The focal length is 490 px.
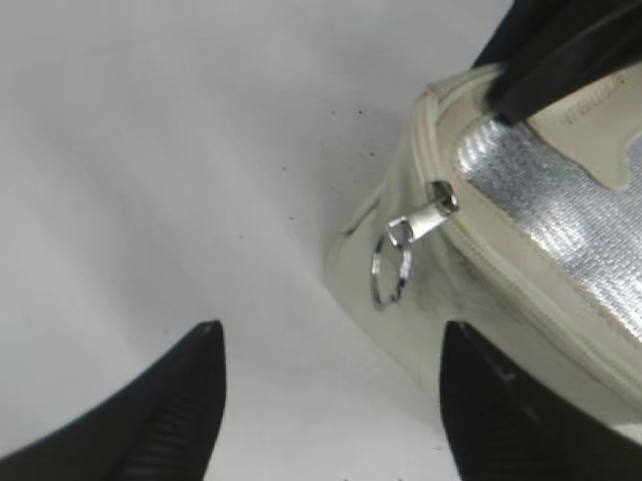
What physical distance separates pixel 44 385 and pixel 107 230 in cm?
7.8

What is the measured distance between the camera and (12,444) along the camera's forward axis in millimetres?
216

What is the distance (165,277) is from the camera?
0.26m

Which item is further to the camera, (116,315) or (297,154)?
(297,154)

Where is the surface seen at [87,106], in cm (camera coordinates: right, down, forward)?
(-13.2, -6.6, 28.1)

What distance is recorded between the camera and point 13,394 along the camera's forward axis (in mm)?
223

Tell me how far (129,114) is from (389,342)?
0.19 m

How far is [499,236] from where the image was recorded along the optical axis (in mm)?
149

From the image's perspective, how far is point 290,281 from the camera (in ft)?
0.91

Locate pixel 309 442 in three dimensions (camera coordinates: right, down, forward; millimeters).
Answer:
(-6, 110, 249)

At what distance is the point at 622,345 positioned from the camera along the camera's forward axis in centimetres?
15.0

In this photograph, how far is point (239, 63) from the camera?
32.0 centimetres

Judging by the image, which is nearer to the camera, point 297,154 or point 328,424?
point 328,424

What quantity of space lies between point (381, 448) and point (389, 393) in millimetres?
28

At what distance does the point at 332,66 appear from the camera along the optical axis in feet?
1.12

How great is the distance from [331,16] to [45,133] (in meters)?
0.20

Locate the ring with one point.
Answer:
(405, 266)

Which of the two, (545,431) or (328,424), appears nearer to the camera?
(545,431)
